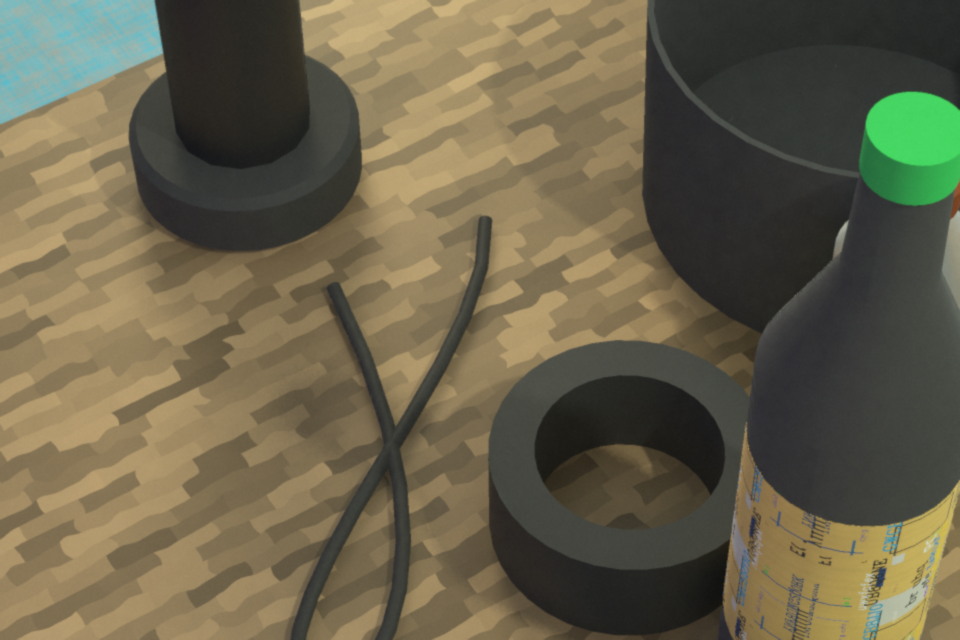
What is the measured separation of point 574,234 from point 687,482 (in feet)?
0.478

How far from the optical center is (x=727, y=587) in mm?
853

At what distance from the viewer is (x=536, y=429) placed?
0.912 m

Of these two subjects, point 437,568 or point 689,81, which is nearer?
point 437,568

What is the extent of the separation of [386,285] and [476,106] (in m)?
0.119

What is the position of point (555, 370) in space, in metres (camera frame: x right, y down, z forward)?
(0.031, 0.021, 0.931)

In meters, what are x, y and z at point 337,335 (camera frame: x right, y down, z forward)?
(-0.063, 0.007, 1.005)

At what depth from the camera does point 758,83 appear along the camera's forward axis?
1096 millimetres

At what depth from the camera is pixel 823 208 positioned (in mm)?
925

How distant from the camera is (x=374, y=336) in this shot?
1005 mm

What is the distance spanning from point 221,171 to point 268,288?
0.057 metres

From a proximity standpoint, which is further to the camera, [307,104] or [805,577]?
[307,104]

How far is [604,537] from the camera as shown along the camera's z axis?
0.879 metres

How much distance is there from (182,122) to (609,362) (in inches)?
9.03

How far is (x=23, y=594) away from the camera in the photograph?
36.29 inches

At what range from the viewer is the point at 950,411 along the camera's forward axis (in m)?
0.730

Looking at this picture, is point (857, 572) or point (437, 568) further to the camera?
point (437, 568)
